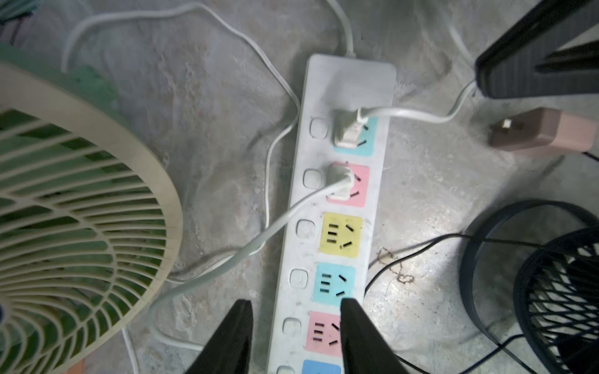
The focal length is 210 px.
The lateral offset of the power strip at (353, 78) from the gripper fingertips is 1.9 inches right.
To be level with the power strip at (353, 78), the gripper must still advance 5.3 inches.
As shown by the wrist cam, the gripper reaches the power strip at (353, 78) in aim by moving up.
